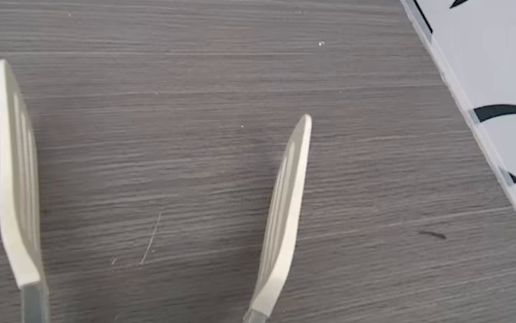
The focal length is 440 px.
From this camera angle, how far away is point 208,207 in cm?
23.0

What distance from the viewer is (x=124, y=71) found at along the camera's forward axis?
261 mm

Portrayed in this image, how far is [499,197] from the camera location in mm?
302

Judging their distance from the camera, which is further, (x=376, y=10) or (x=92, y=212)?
(x=376, y=10)

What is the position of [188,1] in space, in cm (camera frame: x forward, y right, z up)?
(31.3, -5.0, 10.3)

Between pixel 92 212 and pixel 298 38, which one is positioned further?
pixel 298 38

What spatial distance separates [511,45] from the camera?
1.217 ft

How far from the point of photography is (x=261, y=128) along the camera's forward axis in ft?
0.89

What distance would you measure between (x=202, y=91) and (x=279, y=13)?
0.10 metres

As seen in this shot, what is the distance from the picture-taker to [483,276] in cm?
26.3

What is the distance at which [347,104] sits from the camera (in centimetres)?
30.6

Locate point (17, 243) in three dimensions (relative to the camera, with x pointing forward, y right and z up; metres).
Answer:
(0.147, -0.084, -0.027)

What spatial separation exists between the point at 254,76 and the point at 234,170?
73 mm

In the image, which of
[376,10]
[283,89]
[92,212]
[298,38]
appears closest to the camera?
[92,212]

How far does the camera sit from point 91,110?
9.44 inches

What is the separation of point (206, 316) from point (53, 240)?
0.257 feet

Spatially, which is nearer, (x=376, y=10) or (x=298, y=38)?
(x=298, y=38)

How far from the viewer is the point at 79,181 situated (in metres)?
0.21

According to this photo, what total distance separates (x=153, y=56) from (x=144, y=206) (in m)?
0.10

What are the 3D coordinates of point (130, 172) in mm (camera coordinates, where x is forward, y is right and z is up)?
(226, -68, -6)

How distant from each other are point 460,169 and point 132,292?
0.23 m

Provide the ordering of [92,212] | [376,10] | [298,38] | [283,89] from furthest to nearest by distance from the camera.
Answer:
1. [376,10]
2. [298,38]
3. [283,89]
4. [92,212]

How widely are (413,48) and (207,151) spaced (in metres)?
0.20
